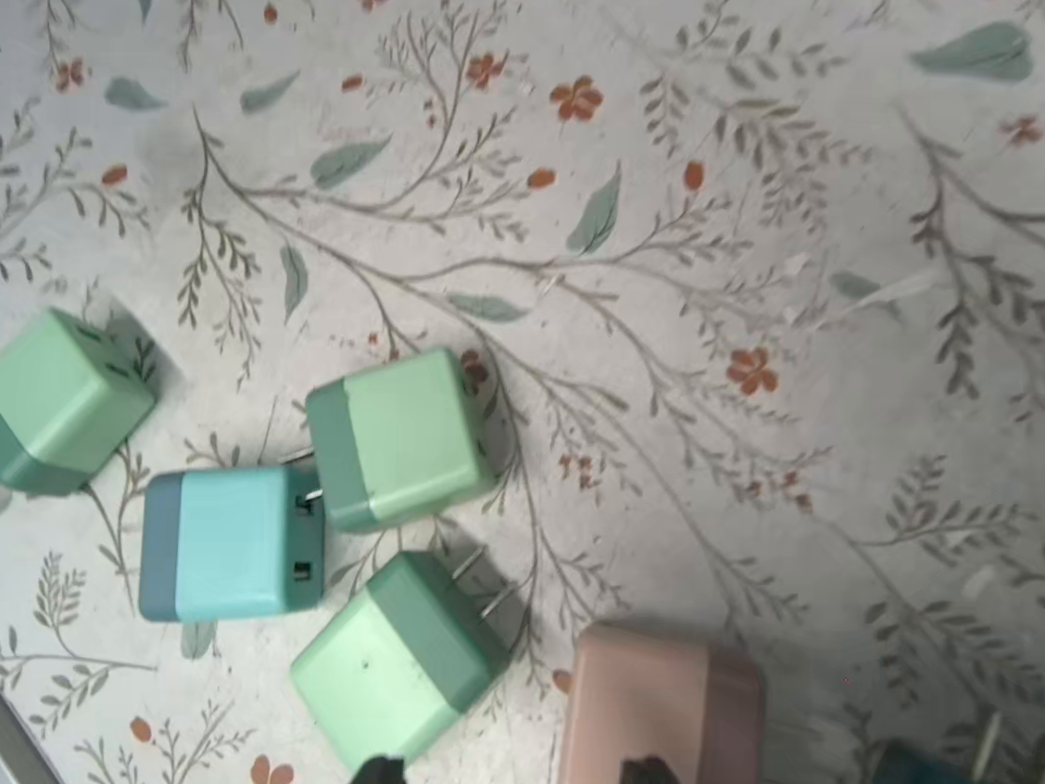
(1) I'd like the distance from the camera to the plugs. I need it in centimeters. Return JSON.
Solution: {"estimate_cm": 17.3}
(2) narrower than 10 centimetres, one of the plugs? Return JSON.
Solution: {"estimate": true}
